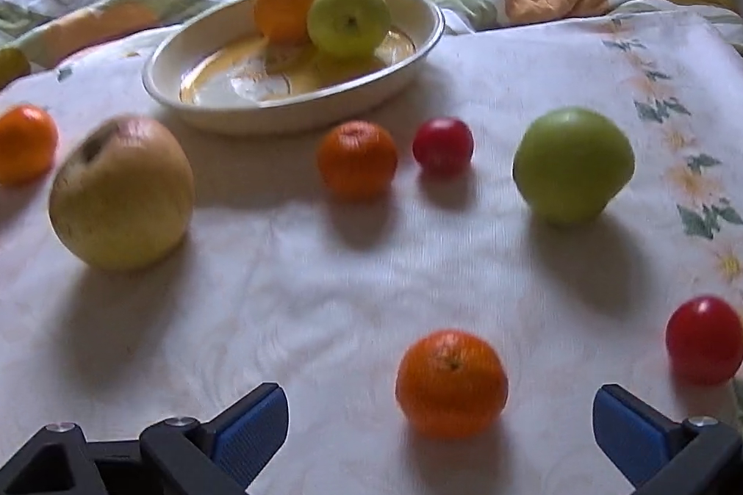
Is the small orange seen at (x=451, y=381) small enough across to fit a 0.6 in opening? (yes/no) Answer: No
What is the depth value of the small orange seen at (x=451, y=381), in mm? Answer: About 163 mm
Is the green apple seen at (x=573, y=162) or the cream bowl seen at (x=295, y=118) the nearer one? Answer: The green apple
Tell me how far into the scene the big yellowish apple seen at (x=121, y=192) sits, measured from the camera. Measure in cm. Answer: About 19.3 cm
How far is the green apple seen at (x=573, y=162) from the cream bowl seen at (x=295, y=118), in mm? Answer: About 144 mm
